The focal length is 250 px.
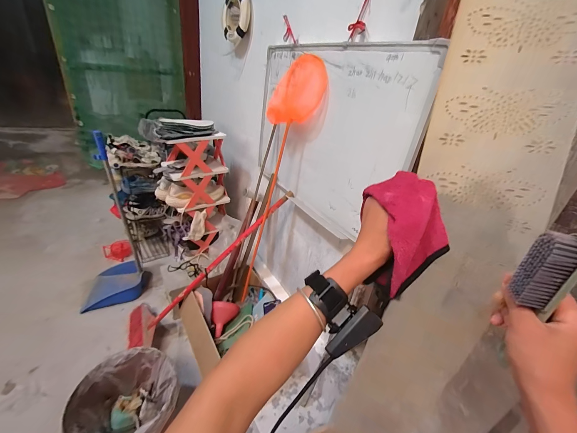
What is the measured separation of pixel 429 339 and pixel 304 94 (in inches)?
32.90

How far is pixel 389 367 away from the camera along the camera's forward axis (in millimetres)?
781

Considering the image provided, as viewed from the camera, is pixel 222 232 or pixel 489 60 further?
pixel 222 232

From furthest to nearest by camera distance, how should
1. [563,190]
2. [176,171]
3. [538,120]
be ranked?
[176,171] → [563,190] → [538,120]

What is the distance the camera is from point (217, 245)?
4.134ft

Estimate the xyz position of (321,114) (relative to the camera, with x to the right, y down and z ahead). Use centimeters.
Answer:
(9.8, -30.7, 76.1)

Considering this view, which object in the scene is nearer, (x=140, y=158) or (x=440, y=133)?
(x=440, y=133)

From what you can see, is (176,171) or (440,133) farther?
(176,171)

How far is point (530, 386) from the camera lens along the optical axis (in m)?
0.24

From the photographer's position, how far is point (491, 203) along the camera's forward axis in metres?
0.30

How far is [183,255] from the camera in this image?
4.423 ft

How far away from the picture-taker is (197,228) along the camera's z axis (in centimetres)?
122.5

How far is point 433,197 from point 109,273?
1.62 m

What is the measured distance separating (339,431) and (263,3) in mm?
1449

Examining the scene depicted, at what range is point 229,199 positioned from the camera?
4.250 feet

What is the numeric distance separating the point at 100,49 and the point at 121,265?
163.8cm

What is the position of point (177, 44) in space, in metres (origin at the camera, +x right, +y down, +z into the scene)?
(-0.973, -1.504, 2.212)

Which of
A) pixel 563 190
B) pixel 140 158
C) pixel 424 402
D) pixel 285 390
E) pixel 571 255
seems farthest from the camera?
pixel 140 158

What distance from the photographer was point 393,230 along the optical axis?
11.23 inches

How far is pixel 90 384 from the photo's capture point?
0.73 metres

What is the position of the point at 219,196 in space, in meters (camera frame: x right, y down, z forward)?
(-0.342, -0.098, 1.250)

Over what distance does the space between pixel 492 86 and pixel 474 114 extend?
0.110 ft

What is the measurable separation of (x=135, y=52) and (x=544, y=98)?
2.76 m
